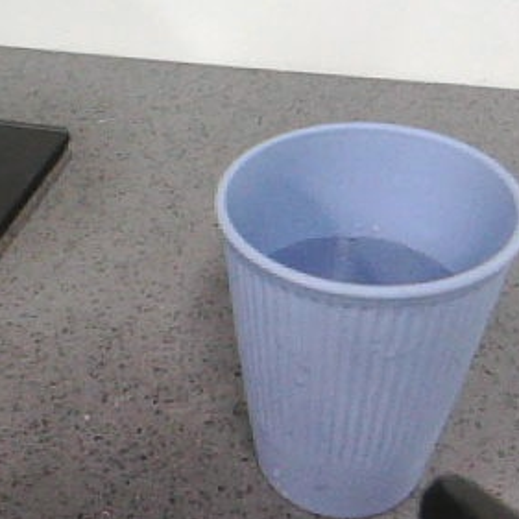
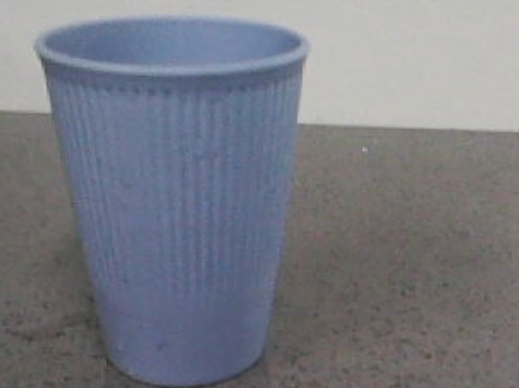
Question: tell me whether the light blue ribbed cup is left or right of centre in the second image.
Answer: Left

